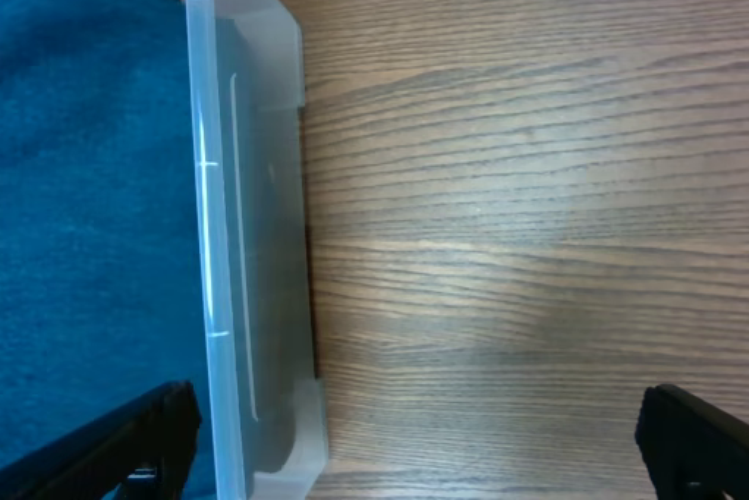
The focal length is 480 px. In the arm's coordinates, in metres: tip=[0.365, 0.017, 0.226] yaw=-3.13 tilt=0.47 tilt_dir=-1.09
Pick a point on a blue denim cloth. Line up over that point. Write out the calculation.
Blue denim cloth: at (78, 321)
Where the gripper would land: (495, 280)
Gap right in the picture: about -0.210 m
Gap up in the picture: about -0.017 m
Picture right, in the arm's axes = (cos(yaw), sin(yaw)) = (cos(-3.13), sin(-3.13)) = (-1.000, -0.012)
Picture up, in the arm's axes = (-sin(yaw), cos(yaw)) = (0.012, -1.000)
Move = gap right * picture right + gap up * picture up = -0.210 * (-1.000, -0.012) + (-0.017) * (0.012, -1.000) = (0.210, 0.020) m
New position = tip + move = (0.365, 0.017) + (0.210, 0.020) = (0.575, 0.037) m
Distance to move = sqrt(0.210^2 + 0.020^2) = 0.211 m
Lined up before moving (within 0.02 m)? 0.211 >= 0.02, so no
